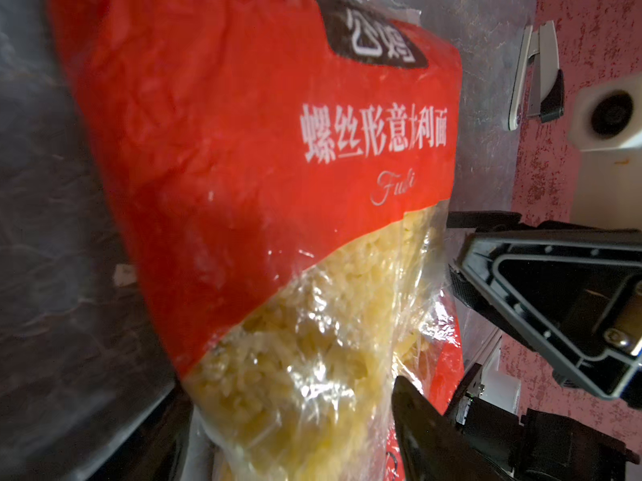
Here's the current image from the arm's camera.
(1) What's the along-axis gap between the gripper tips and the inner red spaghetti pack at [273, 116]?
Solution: 9 millimeters
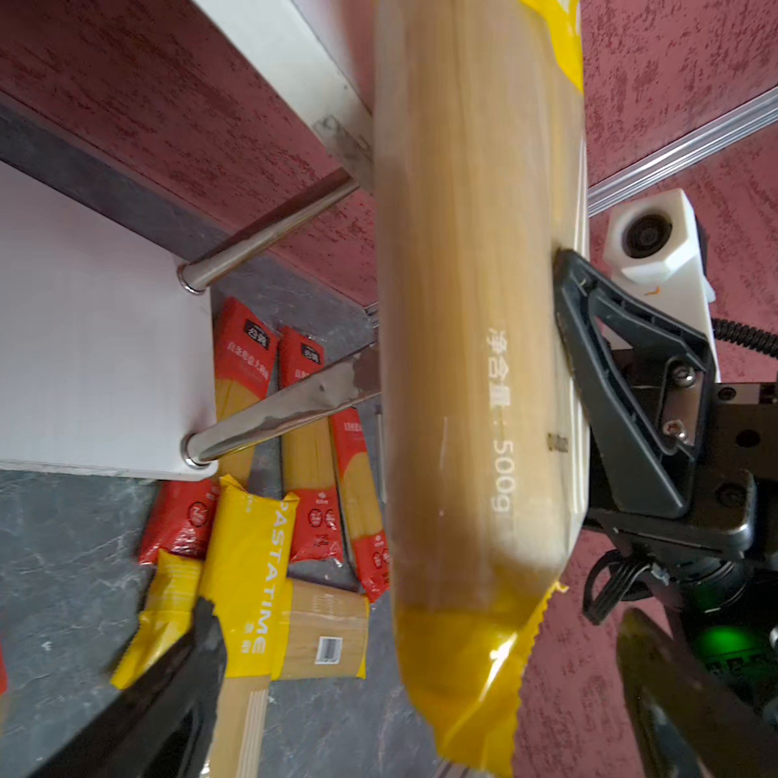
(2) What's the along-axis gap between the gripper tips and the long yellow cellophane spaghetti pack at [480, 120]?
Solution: 54 millimeters
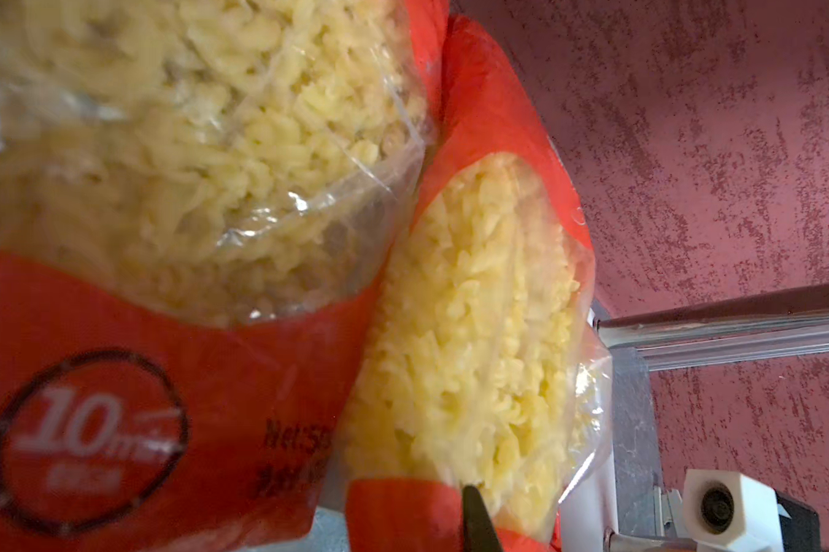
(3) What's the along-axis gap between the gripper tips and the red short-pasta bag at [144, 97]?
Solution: 15 millimeters
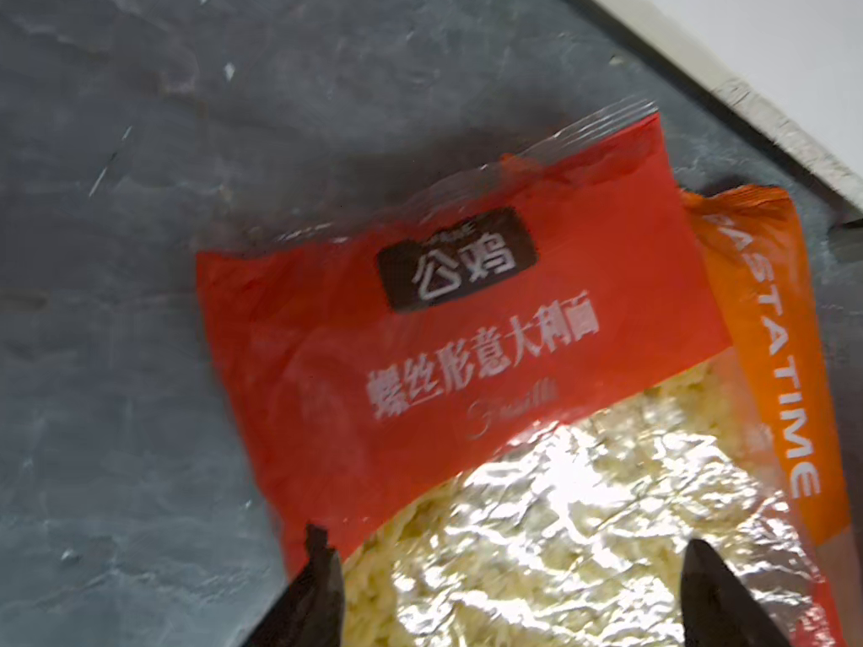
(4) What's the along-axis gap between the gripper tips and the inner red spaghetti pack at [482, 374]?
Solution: 80 millimeters
